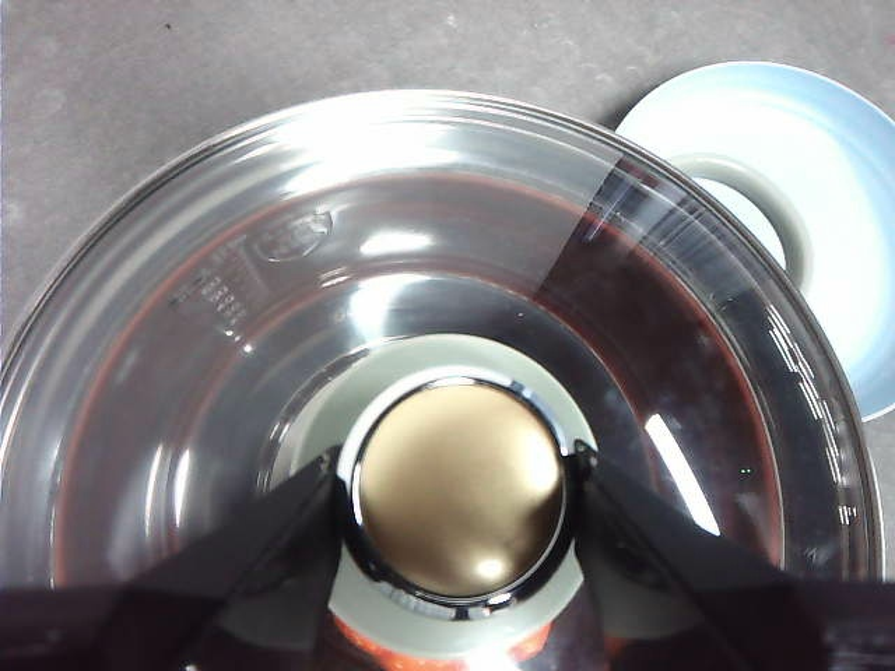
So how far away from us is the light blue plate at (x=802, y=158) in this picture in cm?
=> about 35.7 cm
